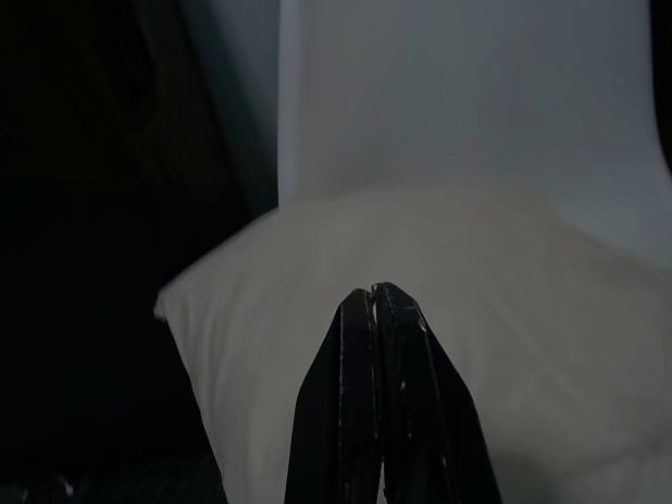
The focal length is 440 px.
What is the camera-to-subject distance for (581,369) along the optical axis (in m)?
0.241

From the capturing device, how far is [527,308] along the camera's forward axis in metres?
0.273

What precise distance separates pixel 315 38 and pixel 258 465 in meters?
0.338

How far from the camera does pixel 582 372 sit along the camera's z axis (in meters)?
0.239

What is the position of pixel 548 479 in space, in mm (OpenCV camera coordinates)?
(98, 105, 201)

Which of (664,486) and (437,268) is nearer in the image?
(664,486)

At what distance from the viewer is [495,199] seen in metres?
0.397

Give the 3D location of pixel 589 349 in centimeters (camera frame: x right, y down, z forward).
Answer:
(14.5, 5.6, 25.0)

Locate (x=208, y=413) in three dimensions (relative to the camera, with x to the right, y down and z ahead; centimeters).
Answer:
(-9.0, 11.4, 31.4)

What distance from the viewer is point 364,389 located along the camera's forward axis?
0.073 m

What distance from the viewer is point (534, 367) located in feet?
0.793

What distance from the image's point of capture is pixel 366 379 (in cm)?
7.5

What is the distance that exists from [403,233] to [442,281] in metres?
0.061

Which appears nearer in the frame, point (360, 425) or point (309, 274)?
point (360, 425)

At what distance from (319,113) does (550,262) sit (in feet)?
0.781

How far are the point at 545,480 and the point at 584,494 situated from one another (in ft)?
0.056

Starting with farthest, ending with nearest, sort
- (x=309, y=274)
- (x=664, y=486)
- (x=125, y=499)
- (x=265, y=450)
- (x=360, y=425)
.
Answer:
(x=125, y=499)
(x=309, y=274)
(x=265, y=450)
(x=664, y=486)
(x=360, y=425)

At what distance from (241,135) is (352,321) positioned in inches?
32.63

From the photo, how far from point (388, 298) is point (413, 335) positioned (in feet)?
0.043

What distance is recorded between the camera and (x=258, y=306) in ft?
1.047

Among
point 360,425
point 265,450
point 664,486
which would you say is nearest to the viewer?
point 360,425

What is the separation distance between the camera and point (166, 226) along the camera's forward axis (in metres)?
0.437

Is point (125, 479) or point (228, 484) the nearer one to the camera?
point (228, 484)
